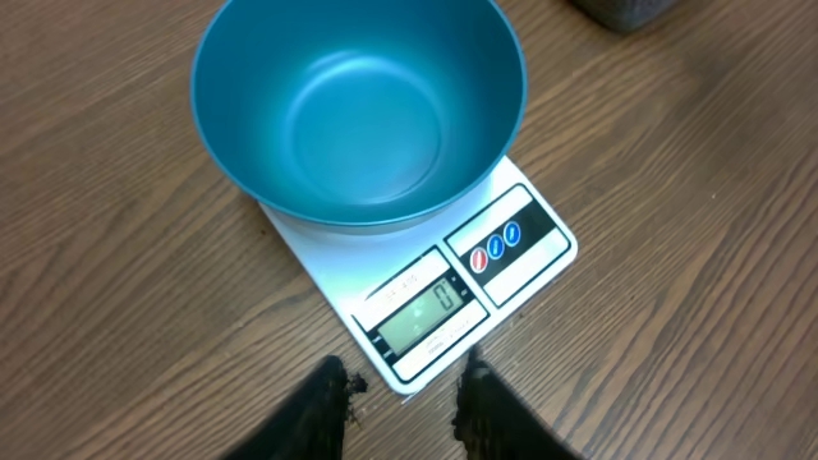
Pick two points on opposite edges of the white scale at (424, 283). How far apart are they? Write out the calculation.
Real size ≈ 15.0 cm
Opposite edges: (331, 304), (517, 169)
Size in the image = sqrt((517 - 331)^2 + (304 - 169)^2) = 230 px
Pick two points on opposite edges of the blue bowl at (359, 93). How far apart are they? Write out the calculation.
Real size ≈ 15.7 cm
Opposite edges: (194, 113), (522, 113)
Size in the image = 522 - 194 = 328 px
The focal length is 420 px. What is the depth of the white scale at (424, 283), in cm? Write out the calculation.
Distance = focal length * real size / size in the image = 420 * 15.0 / 230 = 27.4 cm
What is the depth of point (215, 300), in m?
0.268
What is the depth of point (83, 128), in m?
0.306
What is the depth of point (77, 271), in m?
0.271
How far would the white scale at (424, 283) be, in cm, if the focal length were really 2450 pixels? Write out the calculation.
Distance = focal length * real size / size in the image = 2450 * 15.0 / 230 = 159.8 cm
